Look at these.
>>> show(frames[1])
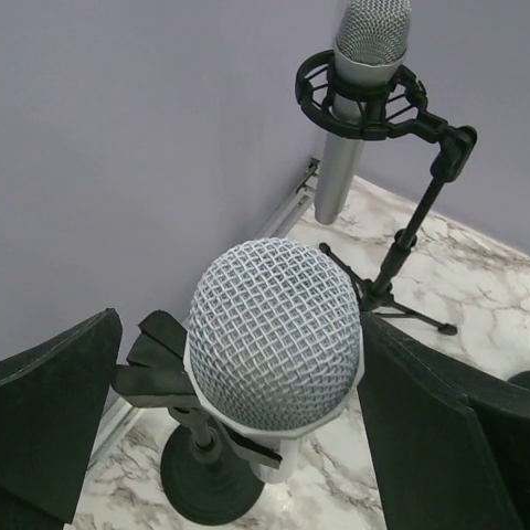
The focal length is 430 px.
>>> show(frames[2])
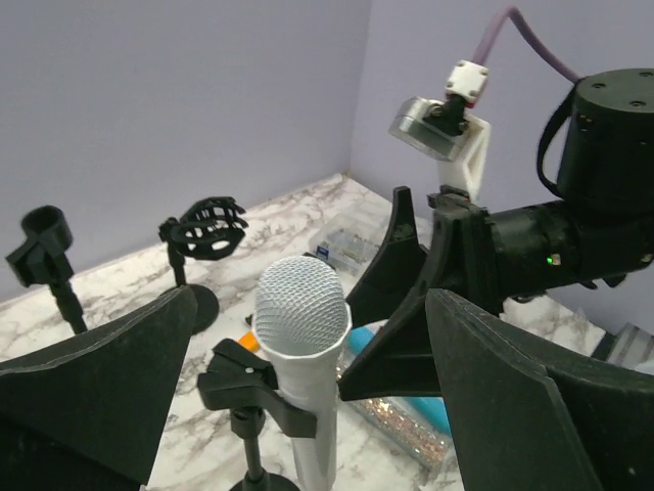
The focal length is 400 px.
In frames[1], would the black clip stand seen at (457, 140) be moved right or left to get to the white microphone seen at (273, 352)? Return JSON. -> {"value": "left"}
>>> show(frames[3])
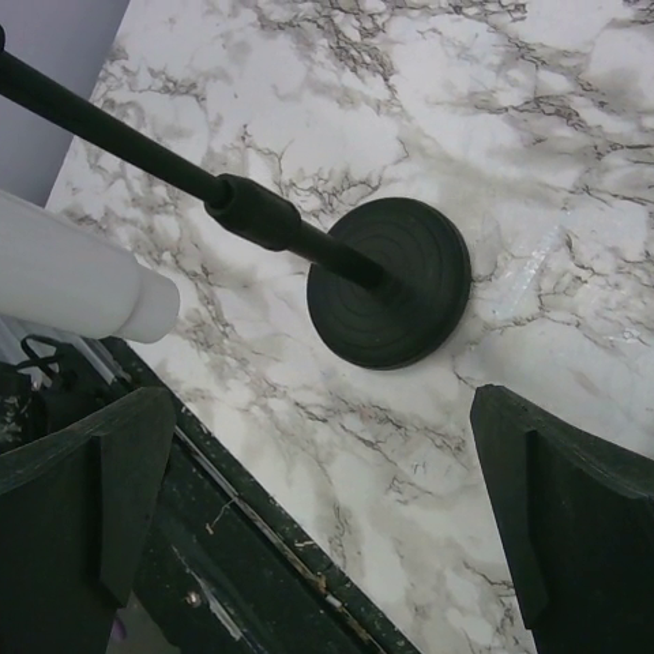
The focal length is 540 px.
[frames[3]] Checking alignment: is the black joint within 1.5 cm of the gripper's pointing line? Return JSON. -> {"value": false}
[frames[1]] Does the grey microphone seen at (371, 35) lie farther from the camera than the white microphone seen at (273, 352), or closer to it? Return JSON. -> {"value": "farther"}
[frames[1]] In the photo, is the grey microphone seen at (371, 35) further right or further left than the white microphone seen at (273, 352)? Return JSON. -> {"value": "right"}
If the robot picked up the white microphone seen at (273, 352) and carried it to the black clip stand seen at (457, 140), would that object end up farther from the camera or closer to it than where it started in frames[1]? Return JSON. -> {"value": "farther"}
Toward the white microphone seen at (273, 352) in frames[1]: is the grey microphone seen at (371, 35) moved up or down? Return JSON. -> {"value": "down"}
